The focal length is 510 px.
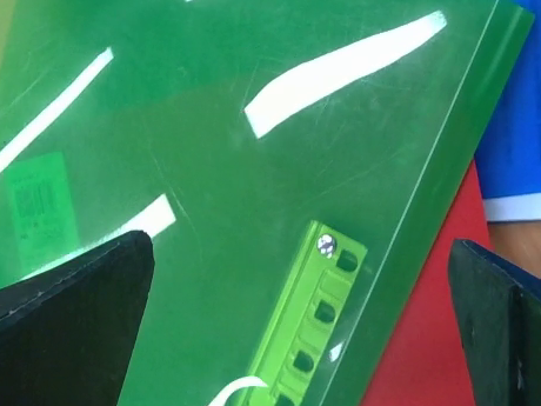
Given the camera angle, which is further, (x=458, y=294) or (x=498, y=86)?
(x=498, y=86)

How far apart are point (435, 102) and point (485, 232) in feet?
0.179

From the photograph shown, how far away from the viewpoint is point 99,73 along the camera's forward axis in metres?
0.245

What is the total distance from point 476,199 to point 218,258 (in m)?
0.113

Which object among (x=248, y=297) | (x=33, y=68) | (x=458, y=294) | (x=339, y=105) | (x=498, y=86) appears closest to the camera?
(x=458, y=294)

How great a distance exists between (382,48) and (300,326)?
11.8 cm

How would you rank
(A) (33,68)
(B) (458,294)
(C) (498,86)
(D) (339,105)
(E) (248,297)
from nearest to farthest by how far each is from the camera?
(B) (458,294)
(C) (498,86)
(D) (339,105)
(E) (248,297)
(A) (33,68)

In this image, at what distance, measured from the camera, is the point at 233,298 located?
227mm

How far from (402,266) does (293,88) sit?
0.277 feet

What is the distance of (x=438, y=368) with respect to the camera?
20.4cm

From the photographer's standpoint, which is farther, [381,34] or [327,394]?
[327,394]

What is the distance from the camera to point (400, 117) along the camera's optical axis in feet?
0.623

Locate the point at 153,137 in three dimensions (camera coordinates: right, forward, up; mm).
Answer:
(-53, 237, 30)

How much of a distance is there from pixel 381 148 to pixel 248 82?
64 millimetres

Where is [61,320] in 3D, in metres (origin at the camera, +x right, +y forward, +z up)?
(-0.041, 0.103, -0.023)

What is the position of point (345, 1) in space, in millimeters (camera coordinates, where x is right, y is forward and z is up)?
(29, 194, 79)

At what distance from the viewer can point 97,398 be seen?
120mm

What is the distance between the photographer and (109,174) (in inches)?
9.82

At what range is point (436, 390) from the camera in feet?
0.673

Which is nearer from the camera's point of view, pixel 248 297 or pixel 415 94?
pixel 415 94

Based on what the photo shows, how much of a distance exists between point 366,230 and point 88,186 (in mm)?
139

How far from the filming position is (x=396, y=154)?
0.192m

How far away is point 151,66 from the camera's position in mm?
233
